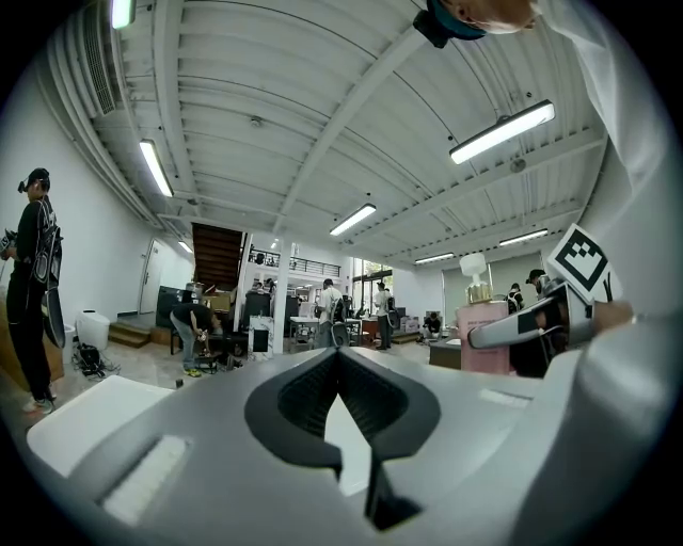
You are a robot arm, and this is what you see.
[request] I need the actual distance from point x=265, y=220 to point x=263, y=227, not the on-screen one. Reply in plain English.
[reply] My estimate is 0.6ft.
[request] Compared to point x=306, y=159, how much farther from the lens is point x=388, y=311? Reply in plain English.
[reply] The gap is 7.7ft.
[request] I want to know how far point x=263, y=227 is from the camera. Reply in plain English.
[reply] About 11.2ft from the camera.
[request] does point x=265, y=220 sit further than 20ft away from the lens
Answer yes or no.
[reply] No.
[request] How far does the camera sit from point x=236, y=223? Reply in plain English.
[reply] 10.2ft from the camera.
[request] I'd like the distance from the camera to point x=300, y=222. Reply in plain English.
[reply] Point x=300, y=222 sits about 11.4ft away.
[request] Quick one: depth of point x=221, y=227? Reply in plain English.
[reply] Roughly 11.1ft.
